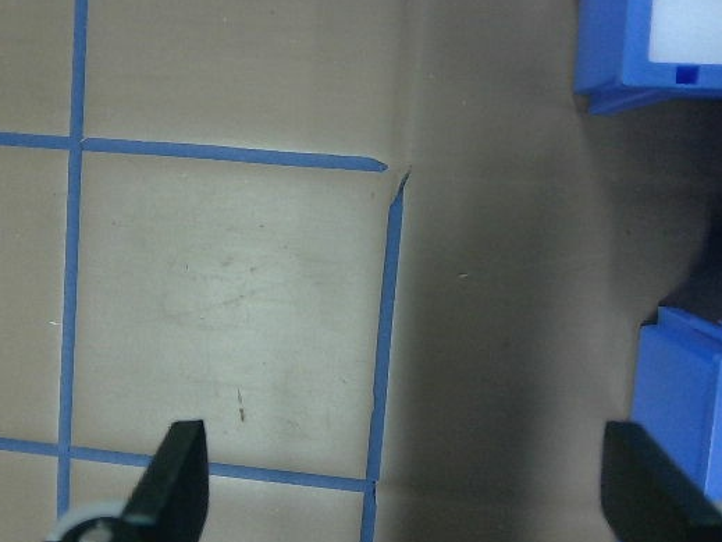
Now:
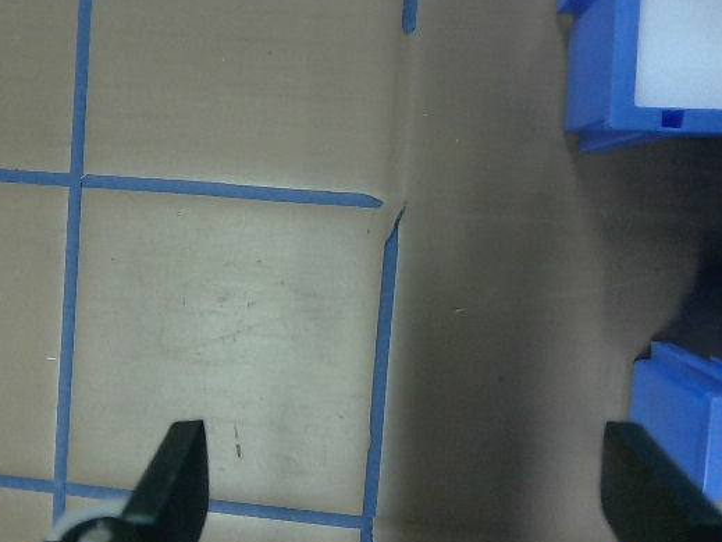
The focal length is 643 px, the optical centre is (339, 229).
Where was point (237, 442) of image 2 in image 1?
[240, 406]
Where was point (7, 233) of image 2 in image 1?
[7, 197]
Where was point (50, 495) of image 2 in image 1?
[55, 459]
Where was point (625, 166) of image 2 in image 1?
[635, 129]
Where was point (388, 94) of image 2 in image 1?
[394, 54]
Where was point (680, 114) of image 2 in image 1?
[696, 71]
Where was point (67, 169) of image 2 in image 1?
[67, 132]
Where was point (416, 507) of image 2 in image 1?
[419, 472]
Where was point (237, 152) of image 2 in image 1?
[239, 115]
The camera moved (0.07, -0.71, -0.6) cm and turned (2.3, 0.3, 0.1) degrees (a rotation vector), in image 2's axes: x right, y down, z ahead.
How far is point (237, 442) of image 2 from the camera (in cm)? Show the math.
In image 1: (240, 406)
Lens distortion: small
With the camera's turn undone = (240, 406) rotated by (-2.3, -0.3, -0.1) degrees = (236, 434)
Shift in y = 434 − 442 = -8 px, too small to triangulate
Estimated depth ≈ 48.3 cm
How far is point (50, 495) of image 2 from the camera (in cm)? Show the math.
In image 1: (55, 459)
Lens distortion: small
With the camera's turn undone = (55, 459) rotated by (-2.3, -0.3, -0.1) degrees = (47, 490)
Shift in y = 490 − 495 = -5 px, too small to triangulate
Estimated depth ≈ 50.0 cm
